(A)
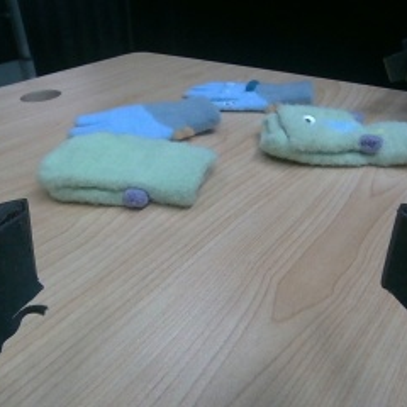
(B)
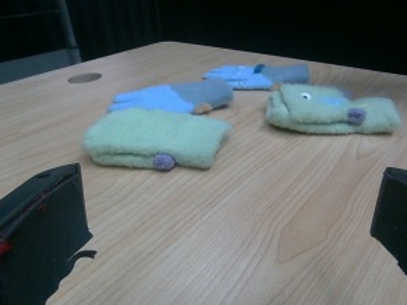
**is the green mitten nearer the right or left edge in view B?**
Right

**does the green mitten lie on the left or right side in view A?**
Left

